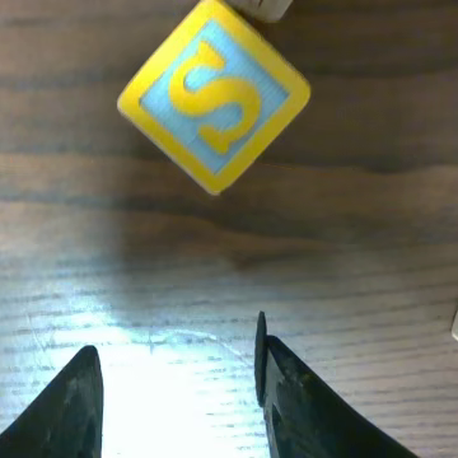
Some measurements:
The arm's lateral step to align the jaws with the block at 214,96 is 1.0 centimeters right.
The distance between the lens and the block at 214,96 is 8.7 centimeters.
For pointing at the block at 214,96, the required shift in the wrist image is up.
